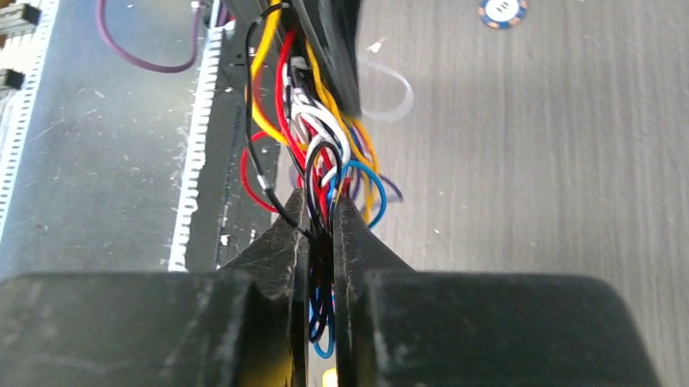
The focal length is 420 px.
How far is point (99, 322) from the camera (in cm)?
3.2
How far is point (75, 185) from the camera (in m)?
0.576
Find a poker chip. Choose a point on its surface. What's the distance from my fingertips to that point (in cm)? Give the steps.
Where the fingertips would meet: pixel (323, 203), depth ≈ 14.9 cm
Poker chip: pixel (502, 9), depth ≈ 39.0 cm
Ahead = object depth - fingertip depth = 39.0 - 14.9 = 24.1 cm
Right of the fingertips ≈ 16.3 cm
Down from the fingertips ≈ -15.5 cm
Straight-line distance = √(ahead² + right² + down²) = √(24.1² + 16.3² + (-15.5)²) = 33.0 cm
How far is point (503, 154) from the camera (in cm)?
36.5
